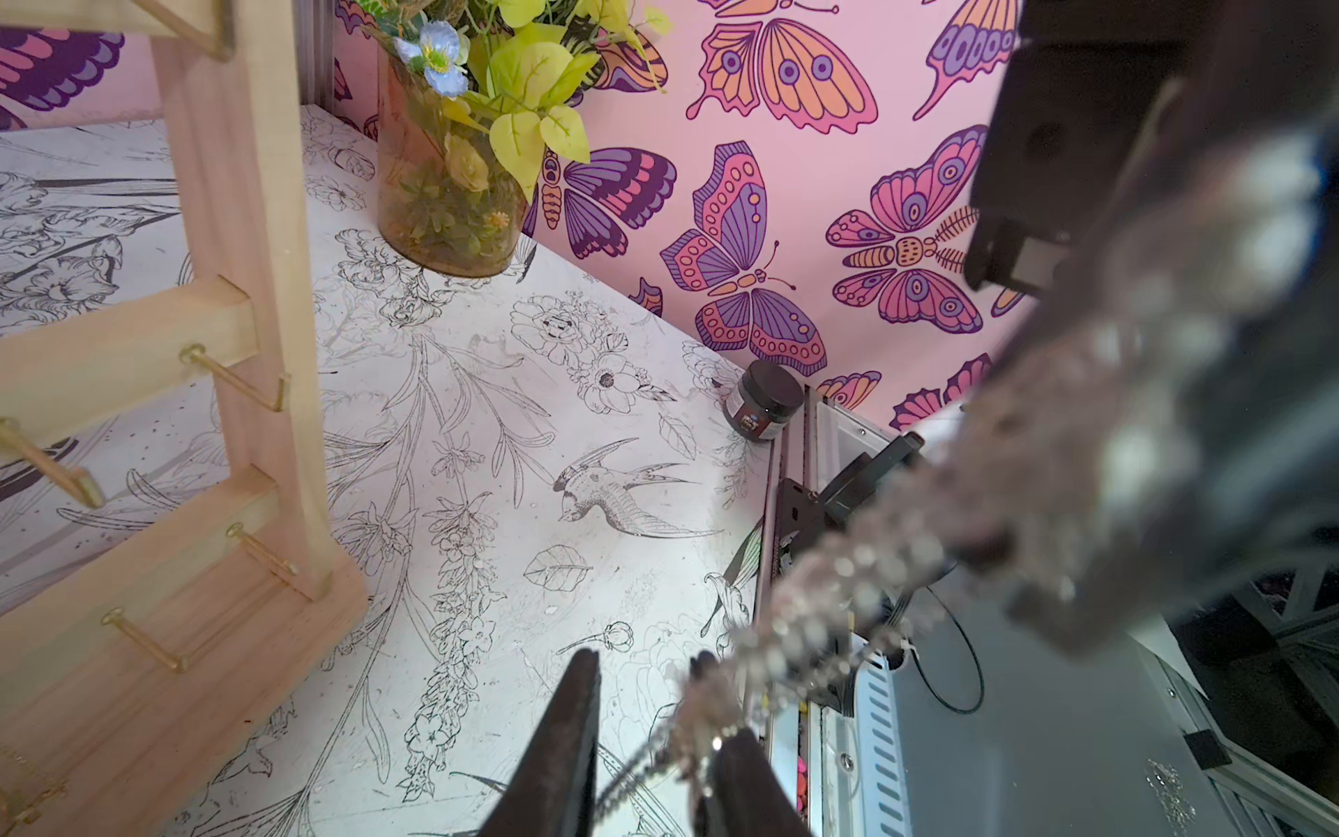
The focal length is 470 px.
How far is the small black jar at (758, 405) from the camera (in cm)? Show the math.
True span ≈ 8.9 cm
Edges: (736, 431), (788, 371)
Span in pixels = √((788 - 736)² + (431 - 371)²) = 79 px
Depth = focal length · true span / span in pixels = 470 · 8.9 / 79 = 52.9 cm
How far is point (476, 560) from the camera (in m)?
0.312
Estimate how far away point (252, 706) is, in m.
0.215
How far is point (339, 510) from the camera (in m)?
0.297
